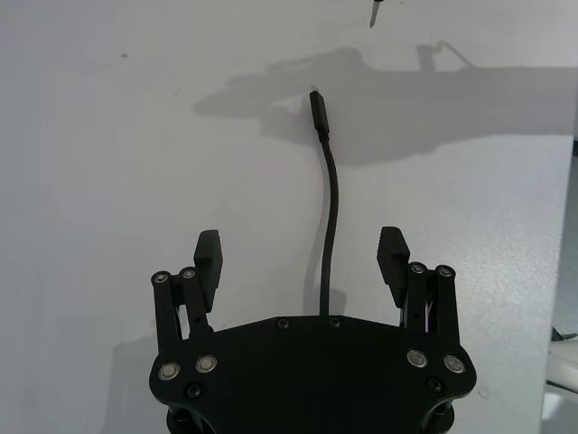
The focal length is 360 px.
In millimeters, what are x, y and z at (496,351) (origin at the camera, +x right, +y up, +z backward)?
(131, -83, -222)

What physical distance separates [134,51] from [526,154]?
1.211 feet

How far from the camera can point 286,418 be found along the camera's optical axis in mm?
93

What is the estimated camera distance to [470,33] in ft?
1.094

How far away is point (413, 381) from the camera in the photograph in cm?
10.2

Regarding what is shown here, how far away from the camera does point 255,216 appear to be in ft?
0.887

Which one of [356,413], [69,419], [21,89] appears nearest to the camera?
[356,413]

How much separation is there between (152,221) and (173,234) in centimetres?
2.1

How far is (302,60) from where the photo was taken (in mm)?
334

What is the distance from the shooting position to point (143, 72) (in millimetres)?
338

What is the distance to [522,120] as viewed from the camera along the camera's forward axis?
294 millimetres

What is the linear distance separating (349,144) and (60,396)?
0.271 metres

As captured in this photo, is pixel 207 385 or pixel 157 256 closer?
pixel 207 385

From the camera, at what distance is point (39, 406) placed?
0.221m

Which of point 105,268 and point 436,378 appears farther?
point 105,268

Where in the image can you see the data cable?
(333, 208)

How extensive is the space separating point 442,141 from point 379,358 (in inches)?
9.28

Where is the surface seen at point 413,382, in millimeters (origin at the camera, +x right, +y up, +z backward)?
(36, -47, -102)
